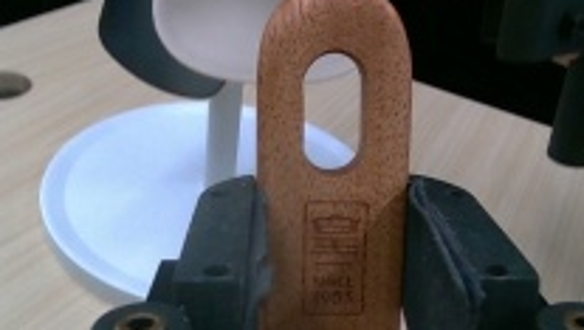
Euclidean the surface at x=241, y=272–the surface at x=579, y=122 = 10.5 in
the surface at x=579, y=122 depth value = 11.6 in
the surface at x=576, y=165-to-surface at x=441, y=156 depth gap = 6.4 in
